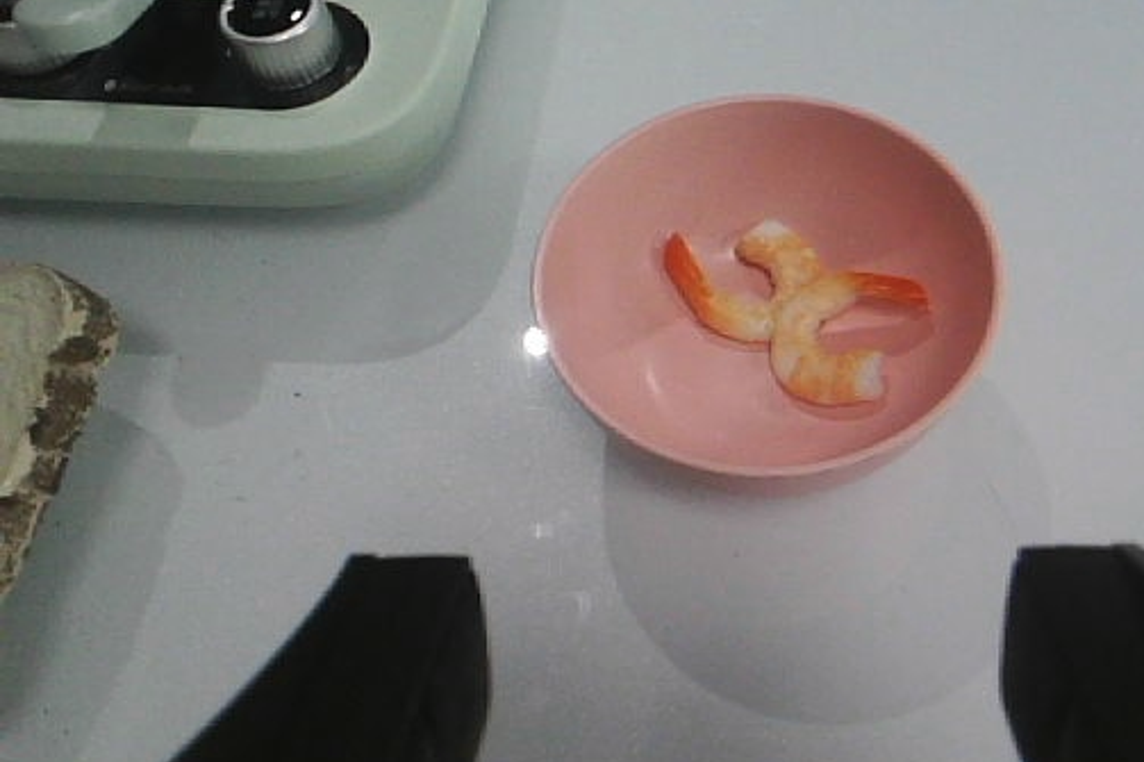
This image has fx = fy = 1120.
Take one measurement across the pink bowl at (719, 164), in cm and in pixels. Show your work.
Actual size ≈ 13.1 cm
Opposite edges: (535, 287), (999, 287)
Size in the image = 999 − 535 = 464 px
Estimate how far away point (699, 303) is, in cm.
36.6
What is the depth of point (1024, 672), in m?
0.106
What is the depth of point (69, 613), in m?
0.332
